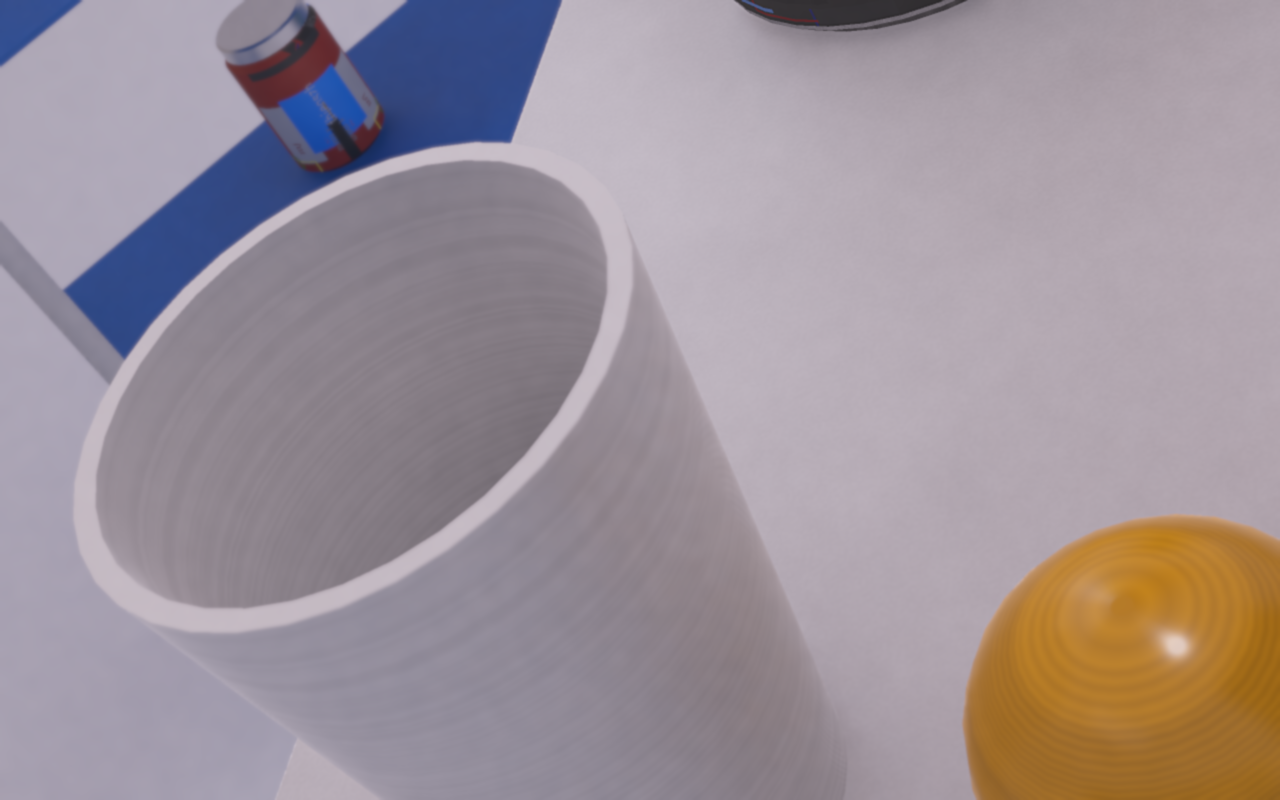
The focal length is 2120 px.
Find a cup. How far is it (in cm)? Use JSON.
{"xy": [396, 429], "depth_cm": 28.5}
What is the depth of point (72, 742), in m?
1.795
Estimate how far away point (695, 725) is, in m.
0.253
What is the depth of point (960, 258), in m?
0.351
